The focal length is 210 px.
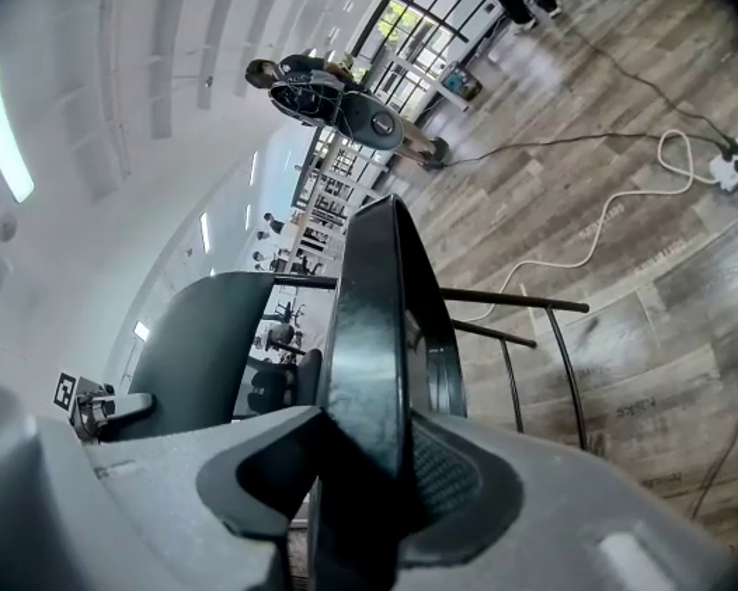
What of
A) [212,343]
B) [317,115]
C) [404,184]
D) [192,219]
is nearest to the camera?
[212,343]

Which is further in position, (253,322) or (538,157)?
(538,157)

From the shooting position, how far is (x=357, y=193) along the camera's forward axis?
112.87 inches

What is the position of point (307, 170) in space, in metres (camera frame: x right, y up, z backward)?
(-0.792, 1.656, -2.512)

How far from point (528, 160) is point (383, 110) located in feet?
2.836

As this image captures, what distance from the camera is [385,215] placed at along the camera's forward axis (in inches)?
5.64

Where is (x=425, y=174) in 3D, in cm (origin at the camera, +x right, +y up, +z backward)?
(45.0, 95.0, -152.2)

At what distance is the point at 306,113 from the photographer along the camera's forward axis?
1068 mm

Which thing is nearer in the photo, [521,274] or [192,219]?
[521,274]

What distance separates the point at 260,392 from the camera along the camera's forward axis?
127.2 centimetres

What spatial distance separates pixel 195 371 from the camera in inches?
9.29

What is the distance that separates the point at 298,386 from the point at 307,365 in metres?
0.263

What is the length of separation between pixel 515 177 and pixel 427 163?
32.98 inches

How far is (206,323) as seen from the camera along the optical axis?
26.5 centimetres

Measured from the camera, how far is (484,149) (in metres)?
0.975

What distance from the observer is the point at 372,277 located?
0.396 feet

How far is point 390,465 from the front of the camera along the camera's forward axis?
3.02 inches

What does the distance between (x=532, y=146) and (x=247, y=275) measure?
3.842 feet

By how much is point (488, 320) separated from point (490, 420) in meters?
0.355

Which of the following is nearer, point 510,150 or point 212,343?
point 212,343

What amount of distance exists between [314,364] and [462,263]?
0.933 m

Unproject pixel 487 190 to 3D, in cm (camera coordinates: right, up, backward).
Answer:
(57.9, 51.5, -90.6)

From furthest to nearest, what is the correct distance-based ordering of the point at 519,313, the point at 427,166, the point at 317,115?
the point at 427,166, the point at 317,115, the point at 519,313
